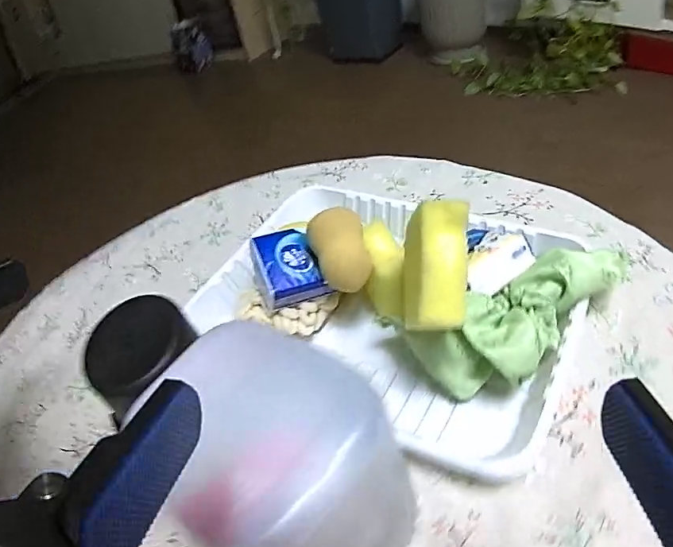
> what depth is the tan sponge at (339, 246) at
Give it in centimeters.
32.1
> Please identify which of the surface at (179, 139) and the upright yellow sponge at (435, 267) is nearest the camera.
upright yellow sponge at (435, 267)
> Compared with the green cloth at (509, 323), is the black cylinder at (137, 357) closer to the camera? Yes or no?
yes
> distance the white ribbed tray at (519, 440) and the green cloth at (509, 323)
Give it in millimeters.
71
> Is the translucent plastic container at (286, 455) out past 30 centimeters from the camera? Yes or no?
no
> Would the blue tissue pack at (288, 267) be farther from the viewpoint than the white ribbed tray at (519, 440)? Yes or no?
yes
